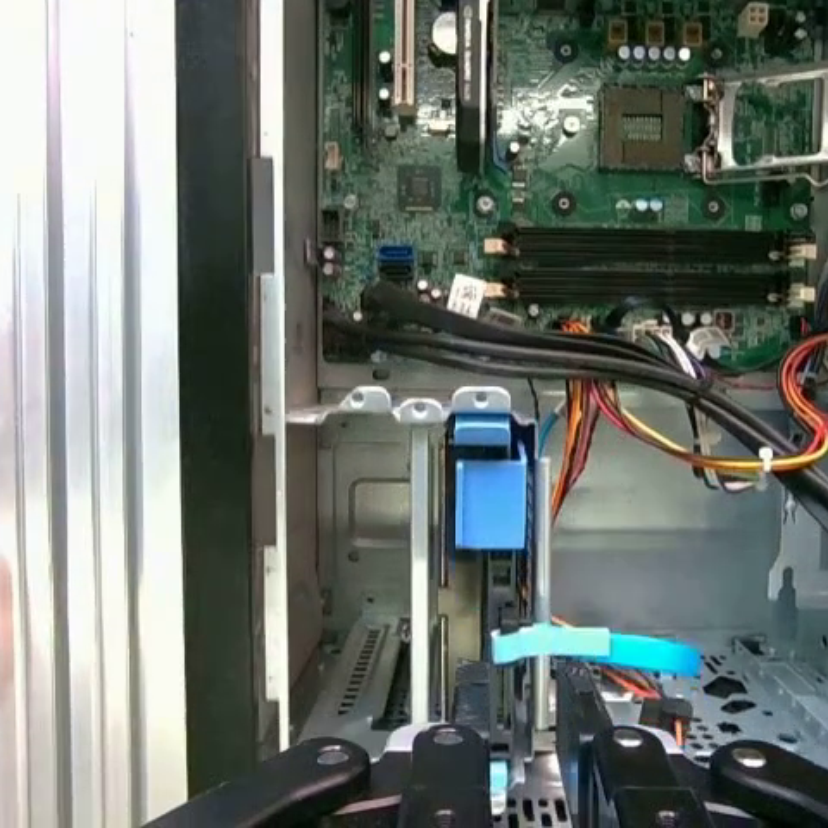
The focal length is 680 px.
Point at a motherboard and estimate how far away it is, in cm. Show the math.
Position in the image: (520, 145)
Edges: (322, 180), (810, 184)
Apparent size = √((810 - 322)² + (184 - 180)²) = 488 px
Physical size ≈ 24.3 cm
Distance = focal length · physical size / apparent size = 680 · 24.3 / 488 = 33.9 cm
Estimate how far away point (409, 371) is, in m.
0.35
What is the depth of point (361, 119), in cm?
33.1
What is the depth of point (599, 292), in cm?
33.5
